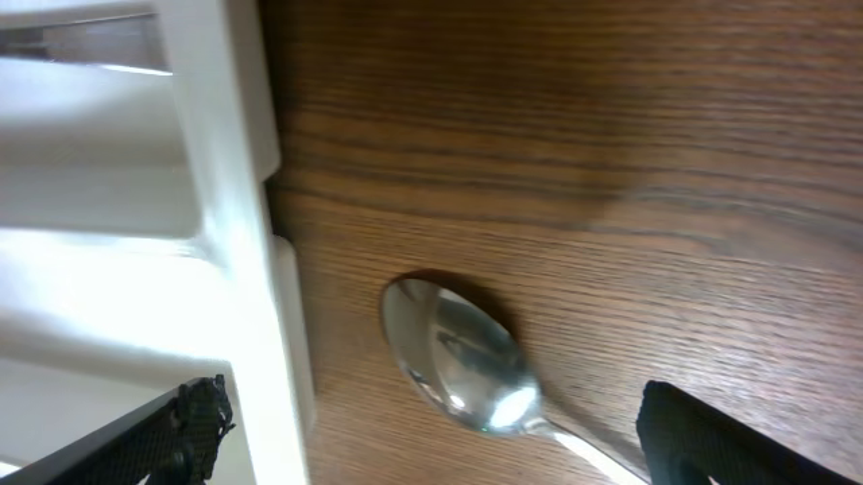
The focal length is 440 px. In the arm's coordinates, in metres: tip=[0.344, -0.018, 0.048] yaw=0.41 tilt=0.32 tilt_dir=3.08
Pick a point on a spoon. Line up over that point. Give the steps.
Spoon: at (460, 357)
Going straight down, the gripper lands at: (475, 301)
Error right in the picture ≈ -0.004 m
Error up in the picture ≈ -0.019 m
Picture right, in the arm's axes = (cos(yaw), sin(yaw)) = (cos(0.41), sin(0.41)) = (0.917, 0.399)
Picture up, in the arm's axes = (-sin(yaw), cos(yaw)) = (-0.399, 0.917)
Move = error right × picture right + error up × picture up = -0.004 × (0.917, 0.399) + (-0.019) × (-0.399, 0.917) = (0.004, -0.019) m
Target = tip + move = (0.344, -0.018) + (0.004, -0.019) = (0.348, -0.037) m
Distance to move = √(0.004² + (-0.019)²) = 0.019 m
Lined up before moving (within 0.02 m)? 0.019 < 0.02, so yes
